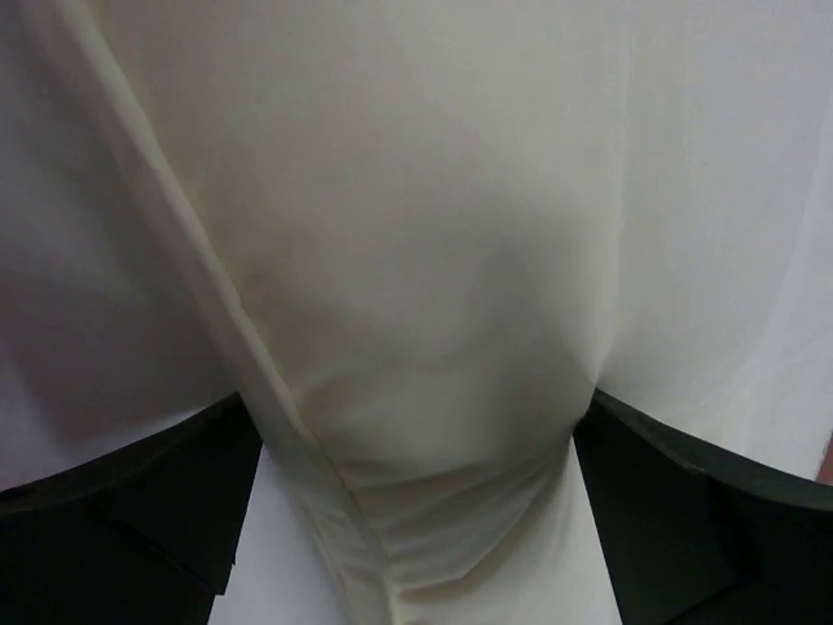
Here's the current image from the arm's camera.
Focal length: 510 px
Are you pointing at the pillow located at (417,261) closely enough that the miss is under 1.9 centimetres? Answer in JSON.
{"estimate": false}

